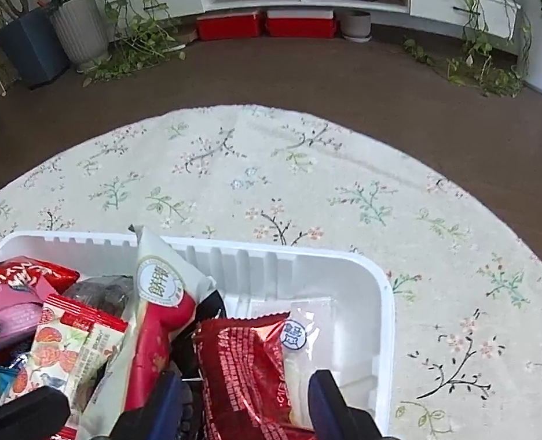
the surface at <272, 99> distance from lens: 130.2 centimetres
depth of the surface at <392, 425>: 14.9 centimetres
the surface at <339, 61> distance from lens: 149.1 centimetres
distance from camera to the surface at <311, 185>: 26.5 centimetres
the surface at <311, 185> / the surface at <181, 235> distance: 10.2 centimetres
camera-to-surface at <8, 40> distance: 159.1 centimetres
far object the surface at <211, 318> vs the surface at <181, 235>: the surface at <181, 235>
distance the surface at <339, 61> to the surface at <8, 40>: 197.0 centimetres
